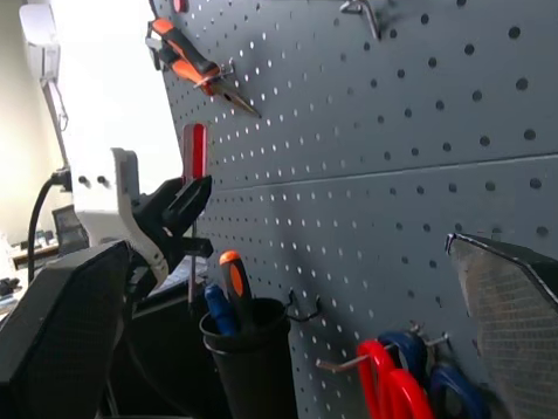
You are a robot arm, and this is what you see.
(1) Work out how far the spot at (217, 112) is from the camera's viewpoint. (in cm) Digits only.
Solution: 50.8
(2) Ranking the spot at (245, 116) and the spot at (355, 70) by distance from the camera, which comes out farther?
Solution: spot at (245, 116)
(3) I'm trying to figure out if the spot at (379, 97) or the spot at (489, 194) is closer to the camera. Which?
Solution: spot at (489, 194)
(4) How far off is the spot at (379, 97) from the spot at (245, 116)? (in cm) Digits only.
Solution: 19.0
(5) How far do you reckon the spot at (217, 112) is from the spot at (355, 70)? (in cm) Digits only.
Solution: 23.5
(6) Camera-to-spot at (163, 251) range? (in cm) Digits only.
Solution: 33.6
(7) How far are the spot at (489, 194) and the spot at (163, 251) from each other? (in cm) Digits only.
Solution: 21.7
